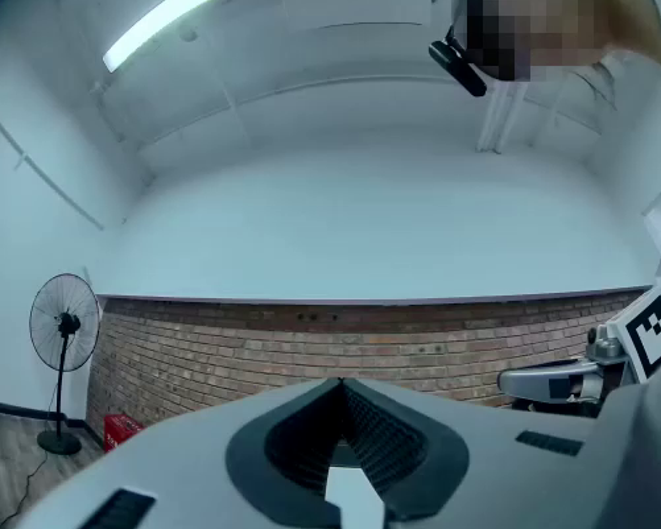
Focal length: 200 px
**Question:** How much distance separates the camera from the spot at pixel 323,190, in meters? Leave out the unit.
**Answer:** 1.427

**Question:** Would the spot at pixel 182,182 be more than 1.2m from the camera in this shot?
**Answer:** Yes

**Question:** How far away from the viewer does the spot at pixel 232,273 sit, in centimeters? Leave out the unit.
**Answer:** 120.5

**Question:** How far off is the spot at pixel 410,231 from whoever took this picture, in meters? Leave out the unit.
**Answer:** 1.127

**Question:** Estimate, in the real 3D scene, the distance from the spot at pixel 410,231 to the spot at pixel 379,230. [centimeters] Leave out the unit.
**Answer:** 19.1

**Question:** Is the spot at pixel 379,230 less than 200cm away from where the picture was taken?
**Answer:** Yes

